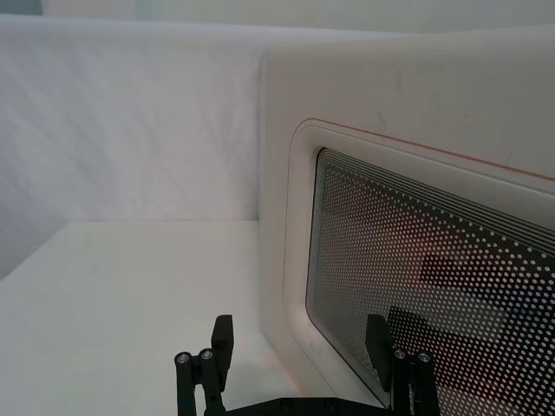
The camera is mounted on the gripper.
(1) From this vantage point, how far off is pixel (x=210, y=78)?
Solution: 18.9 in, roughly.
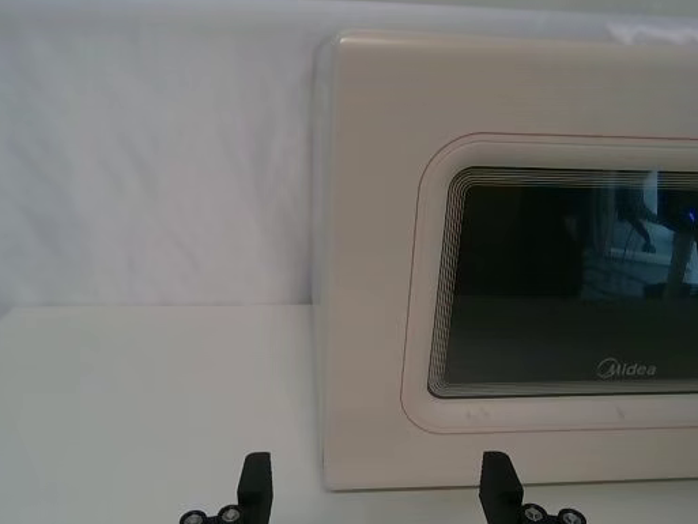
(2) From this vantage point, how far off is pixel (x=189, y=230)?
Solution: 20.9 in, roughly.
